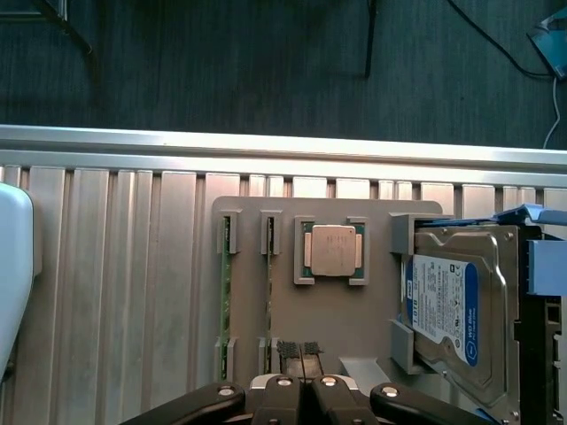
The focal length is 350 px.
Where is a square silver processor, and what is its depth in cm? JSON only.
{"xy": [333, 243], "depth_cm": 29.8}
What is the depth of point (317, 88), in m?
1.19
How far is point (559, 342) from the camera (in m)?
0.17
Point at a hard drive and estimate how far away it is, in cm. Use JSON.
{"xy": [459, 288], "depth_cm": 21.3}
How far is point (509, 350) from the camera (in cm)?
16.9
